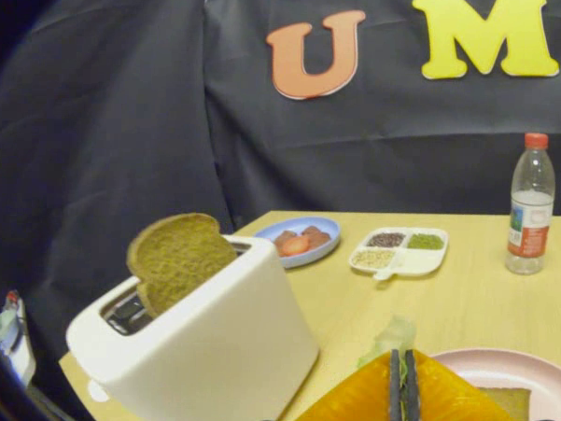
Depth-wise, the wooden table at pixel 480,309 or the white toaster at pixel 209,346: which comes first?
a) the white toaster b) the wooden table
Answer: a
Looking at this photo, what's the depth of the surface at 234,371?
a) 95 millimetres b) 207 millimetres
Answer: b
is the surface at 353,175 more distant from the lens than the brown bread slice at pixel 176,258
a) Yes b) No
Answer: a
